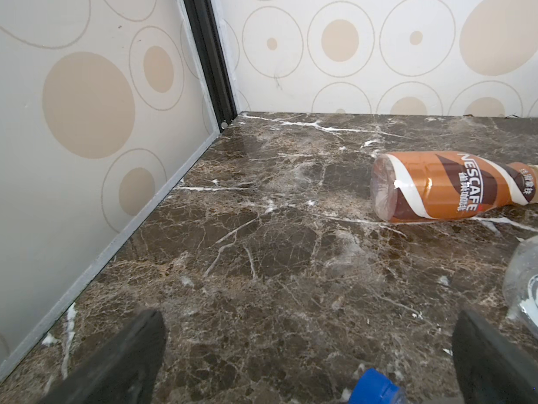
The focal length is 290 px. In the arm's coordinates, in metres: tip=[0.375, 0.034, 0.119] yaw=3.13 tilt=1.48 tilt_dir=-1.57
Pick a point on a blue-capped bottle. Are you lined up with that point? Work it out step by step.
Blue-capped bottle: at (375, 396)
Spot straight below the gripper: below the image
Error right in the image ≈ 0.028 m
Error up in the image ≈ 0.010 m
Image right, in the arm's axes = (cos(yaw), sin(yaw)) = (cos(3.13), sin(3.13)) = (-1.000, 0.012)
Image up, in the arm's axes = (-sin(yaw), cos(yaw)) = (-0.012, -1.000)
Move = error right × image right + error up × image up = 0.028 × (-1.000, 0.012) + 0.010 × (-0.012, -1.000) = (-0.028, -0.010) m
Target = tip + move = (0.375, 0.034) + (-0.028, -0.010) = (0.347, 0.024) m
Distance to move = √((-0.028)² + (-0.010)²) = 0.030 m
Lined up (within 0.02 m)? 0.030 ≥ 0.02, so no
